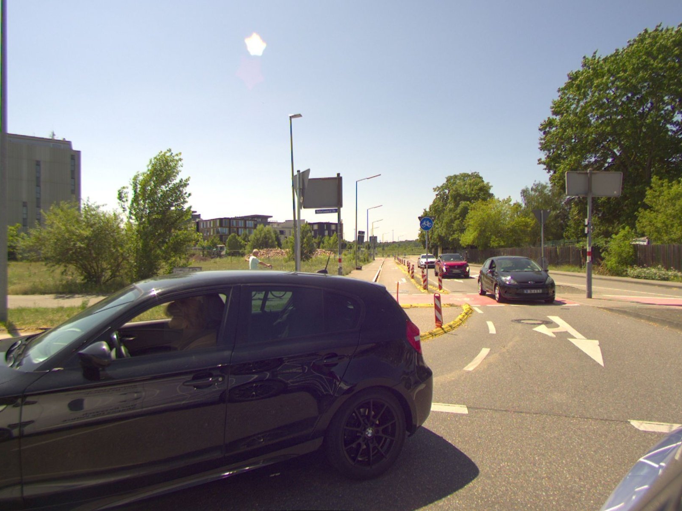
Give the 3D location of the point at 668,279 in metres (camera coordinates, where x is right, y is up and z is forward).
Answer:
(18.00, -1.25, 24.60)

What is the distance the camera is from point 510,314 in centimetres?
1100

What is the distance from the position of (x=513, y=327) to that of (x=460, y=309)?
9.76 feet

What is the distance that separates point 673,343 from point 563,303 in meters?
5.50

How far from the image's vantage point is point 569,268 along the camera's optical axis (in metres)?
35.5

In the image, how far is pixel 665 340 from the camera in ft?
25.2

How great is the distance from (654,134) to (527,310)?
1632 inches

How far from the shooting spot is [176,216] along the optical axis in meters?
18.9

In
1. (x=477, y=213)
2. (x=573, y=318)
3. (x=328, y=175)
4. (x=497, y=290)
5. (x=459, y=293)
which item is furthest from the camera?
(x=477, y=213)

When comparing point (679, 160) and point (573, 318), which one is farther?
point (679, 160)

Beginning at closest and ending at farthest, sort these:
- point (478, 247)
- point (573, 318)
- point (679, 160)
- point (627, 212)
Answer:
point (573, 318), point (627, 212), point (679, 160), point (478, 247)

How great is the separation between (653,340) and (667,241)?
24.6 meters

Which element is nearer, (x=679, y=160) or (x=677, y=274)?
(x=677, y=274)

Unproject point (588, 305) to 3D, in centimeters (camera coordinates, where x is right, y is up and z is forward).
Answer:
(699, -135, 1253)

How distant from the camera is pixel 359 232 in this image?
3937 centimetres

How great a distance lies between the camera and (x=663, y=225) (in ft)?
91.1

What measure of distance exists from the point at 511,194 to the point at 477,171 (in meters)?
19.4

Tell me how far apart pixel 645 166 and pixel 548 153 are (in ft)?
30.6

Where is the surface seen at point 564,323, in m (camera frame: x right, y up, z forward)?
(4.81, -1.43, 9.53)

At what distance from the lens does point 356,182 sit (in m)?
41.0

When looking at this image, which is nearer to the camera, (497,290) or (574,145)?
(497,290)

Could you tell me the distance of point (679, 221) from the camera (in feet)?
92.5

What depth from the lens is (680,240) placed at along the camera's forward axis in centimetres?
2716
